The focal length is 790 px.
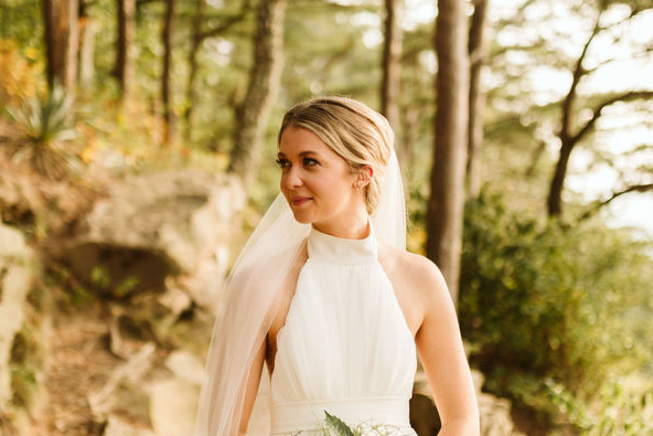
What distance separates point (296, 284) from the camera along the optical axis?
2556 mm

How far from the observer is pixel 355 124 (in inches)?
98.6

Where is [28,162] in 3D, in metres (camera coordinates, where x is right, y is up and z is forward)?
(-3.51, 0.64, 9.42)

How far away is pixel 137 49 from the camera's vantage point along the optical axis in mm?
20324

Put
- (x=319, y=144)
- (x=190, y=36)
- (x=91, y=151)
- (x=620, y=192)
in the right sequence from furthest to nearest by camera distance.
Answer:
(x=190, y=36) → (x=620, y=192) → (x=91, y=151) → (x=319, y=144)

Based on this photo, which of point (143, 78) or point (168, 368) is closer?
point (168, 368)

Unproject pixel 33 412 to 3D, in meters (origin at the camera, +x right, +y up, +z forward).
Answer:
(-2.66, -1.77, 7.11)

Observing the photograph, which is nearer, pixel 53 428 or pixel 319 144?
pixel 319 144

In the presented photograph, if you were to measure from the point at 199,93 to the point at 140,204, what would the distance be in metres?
14.4

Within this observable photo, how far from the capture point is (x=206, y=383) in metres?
2.55

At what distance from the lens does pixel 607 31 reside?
12.9 meters

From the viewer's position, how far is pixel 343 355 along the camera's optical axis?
2473 mm

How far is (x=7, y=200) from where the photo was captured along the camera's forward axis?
865cm

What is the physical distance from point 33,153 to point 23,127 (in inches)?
17.6

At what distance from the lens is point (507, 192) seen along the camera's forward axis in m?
11.9

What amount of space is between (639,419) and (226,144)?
70.4 feet

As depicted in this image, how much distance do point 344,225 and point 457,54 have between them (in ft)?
18.1

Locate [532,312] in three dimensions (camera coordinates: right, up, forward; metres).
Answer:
(2.54, -1.17, 9.70)

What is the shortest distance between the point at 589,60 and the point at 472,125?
7.11 feet

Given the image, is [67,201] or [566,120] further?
[566,120]

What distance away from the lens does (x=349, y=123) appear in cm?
249

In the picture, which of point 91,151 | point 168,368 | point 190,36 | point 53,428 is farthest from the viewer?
point 190,36

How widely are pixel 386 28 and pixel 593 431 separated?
797cm
